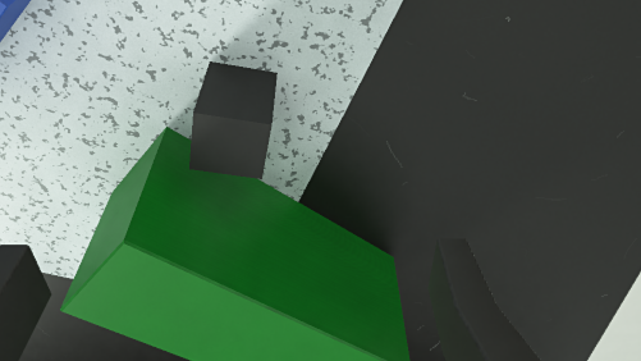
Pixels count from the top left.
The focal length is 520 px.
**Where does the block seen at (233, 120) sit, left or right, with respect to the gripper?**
In the photo, the block seen at (233, 120) is found to the left of the gripper.

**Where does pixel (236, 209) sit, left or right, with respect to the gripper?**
In the photo, pixel (236, 209) is found to the left of the gripper.

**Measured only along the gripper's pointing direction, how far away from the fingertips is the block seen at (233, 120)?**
In the gripper's forward direction, the gap from the tips to the block seen at (233, 120) measures 7.6 cm.

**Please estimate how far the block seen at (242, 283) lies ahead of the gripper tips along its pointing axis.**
Counting only the direction the gripper points, the block seen at (242, 283) is ahead of the jaw tips by 5.2 cm.

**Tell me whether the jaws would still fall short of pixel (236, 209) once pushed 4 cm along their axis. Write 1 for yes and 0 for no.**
1

